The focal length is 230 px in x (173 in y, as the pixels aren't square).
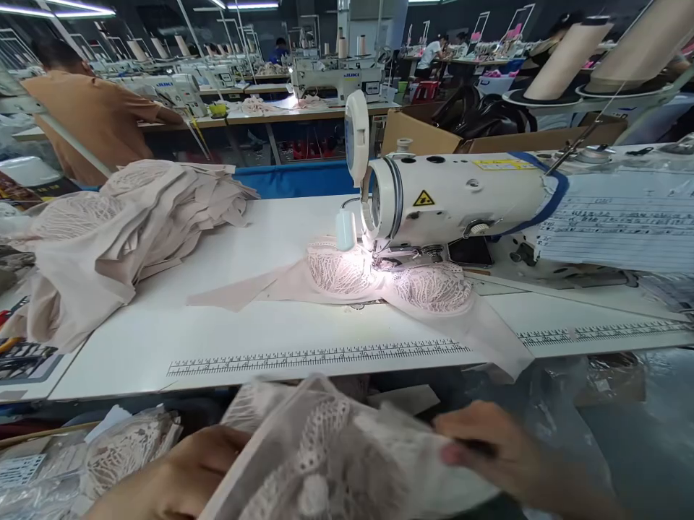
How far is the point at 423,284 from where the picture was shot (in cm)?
37.4

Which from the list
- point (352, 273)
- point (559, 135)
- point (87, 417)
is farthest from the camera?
point (87, 417)

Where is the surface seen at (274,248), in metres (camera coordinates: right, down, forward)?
(-0.152, -0.031, 0.463)

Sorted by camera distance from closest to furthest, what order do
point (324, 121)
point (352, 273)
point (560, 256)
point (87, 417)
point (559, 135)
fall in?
point (560, 256), point (352, 273), point (559, 135), point (87, 417), point (324, 121)

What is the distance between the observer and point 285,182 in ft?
2.618

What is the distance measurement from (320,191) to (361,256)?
0.506m

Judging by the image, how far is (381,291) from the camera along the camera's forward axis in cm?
37.7

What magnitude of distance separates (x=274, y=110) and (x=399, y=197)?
5.516ft

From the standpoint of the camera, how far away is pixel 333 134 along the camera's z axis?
59.47 inches

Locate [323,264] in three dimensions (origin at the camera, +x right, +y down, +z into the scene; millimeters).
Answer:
(-44, 11, 414)

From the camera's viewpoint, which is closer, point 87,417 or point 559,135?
point 559,135

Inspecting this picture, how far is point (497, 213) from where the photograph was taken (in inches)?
9.49

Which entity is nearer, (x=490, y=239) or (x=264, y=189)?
(x=490, y=239)

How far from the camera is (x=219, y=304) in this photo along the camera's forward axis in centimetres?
35.9

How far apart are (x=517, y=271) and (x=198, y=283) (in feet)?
1.865

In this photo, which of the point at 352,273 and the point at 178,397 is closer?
the point at 352,273

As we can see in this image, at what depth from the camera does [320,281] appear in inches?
15.54

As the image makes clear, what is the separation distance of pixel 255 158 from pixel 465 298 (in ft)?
9.683

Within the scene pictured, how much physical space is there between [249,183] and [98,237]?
23.21 inches

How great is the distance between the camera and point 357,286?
386 millimetres

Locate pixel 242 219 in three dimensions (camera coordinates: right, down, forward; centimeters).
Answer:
(-25.1, -12.9, 52.7)

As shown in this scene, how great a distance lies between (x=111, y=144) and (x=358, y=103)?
1417 mm

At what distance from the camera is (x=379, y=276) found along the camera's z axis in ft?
1.335
